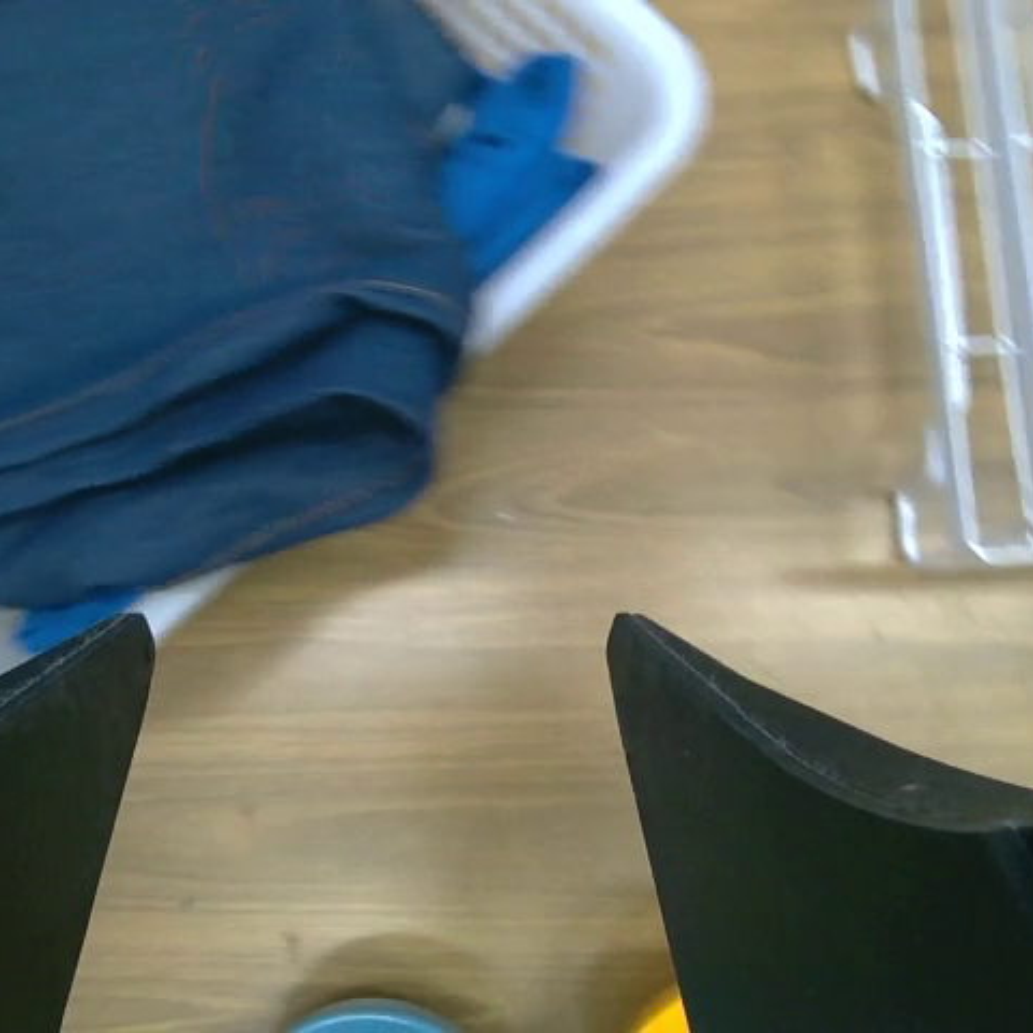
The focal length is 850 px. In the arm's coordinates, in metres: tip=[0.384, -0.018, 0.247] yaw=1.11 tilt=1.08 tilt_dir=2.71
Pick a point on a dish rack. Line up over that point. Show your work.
Dish rack: at (988, 80)
Where the gripper would land: (428, 672)
Offset right in the picture ≈ 0.269 m
Offset up in the picture ≈ 0.272 m
Picture right, in the arm's axes = (cos(yaw), sin(yaw)) = (cos(1.11), sin(1.11)) = (0.445, 0.896)
Picture up, in the arm's axes = (-sin(yaw), cos(yaw)) = (-0.896, 0.445)
Move = offset right × picture right + offset up × picture up = 0.269 × (0.445, 0.896) + 0.272 × (-0.896, 0.445) = (-0.124, 0.362) m
Target = tip + move = (0.384, -0.018) + (-0.124, 0.362) = (0.260, 0.344) m
Distance to move = √((-0.124)² + 0.362²) = 0.383 m
Already lined up (within 0.02 m)? 0.383 ≥ 0.02, so no
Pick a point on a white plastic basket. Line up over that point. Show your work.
White plastic basket: at (644, 102)
Where the gripper would land: (428, 672)
Offset right in the picture ≈ 0.085 m
Offset up in the picture ≈ 0.198 m
Picture right, in the arm's axes = (cos(yaw), sin(yaw)) = (cos(1.11), sin(1.11)) = (0.445, 0.896)
Picture up, in the arm's axes = (-sin(yaw), cos(yaw)) = (-0.896, 0.445)
Move = offset right × picture right + offset up × picture up = 0.085 × (0.445, 0.896) + 0.198 × (-0.896, 0.445) = (-0.140, 0.164) m
Target = tip + move = (0.384, -0.018) + (-0.140, 0.164) = (0.244, 0.146) m
Distance to move = √((-0.140)² + 0.164²) = 0.216 m
Already lined up (within 0.02 m)? 0.216 ≥ 0.02, so no
